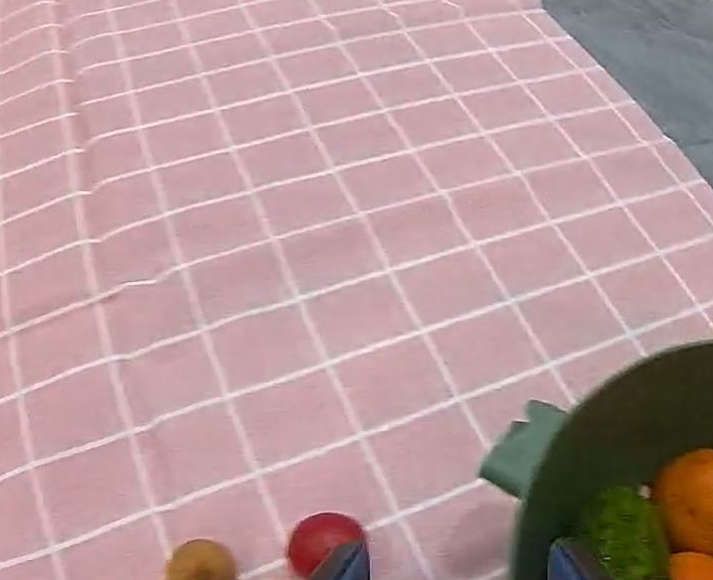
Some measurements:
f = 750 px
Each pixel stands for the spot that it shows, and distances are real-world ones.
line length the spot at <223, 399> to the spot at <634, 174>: 27.1 centimeters.
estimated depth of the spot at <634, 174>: 42.6 centimeters.
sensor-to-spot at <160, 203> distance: 40.1 centimeters.
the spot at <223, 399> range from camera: 32.9 centimeters.
